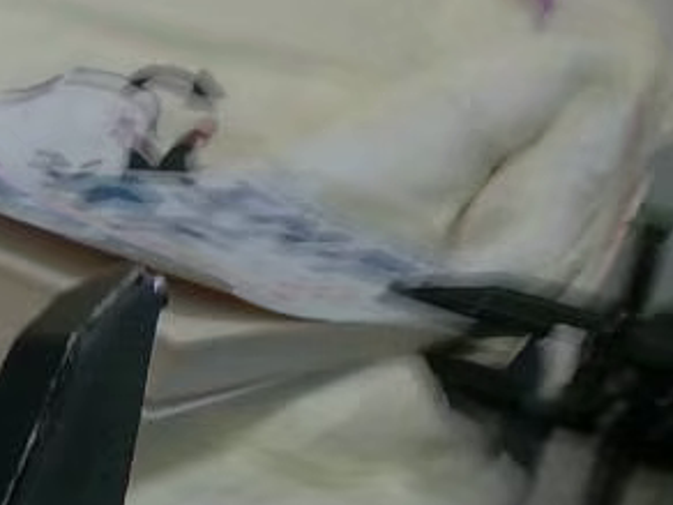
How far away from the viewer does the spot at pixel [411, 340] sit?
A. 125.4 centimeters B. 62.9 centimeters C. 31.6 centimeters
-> C
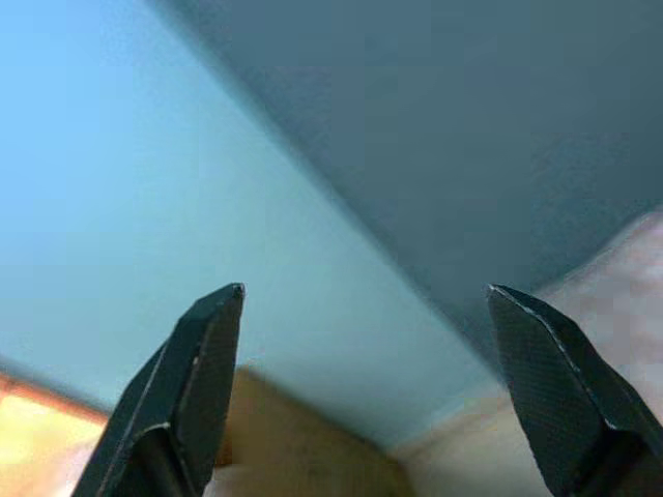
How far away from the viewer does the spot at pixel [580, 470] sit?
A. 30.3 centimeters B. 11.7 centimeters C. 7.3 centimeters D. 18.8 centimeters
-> C
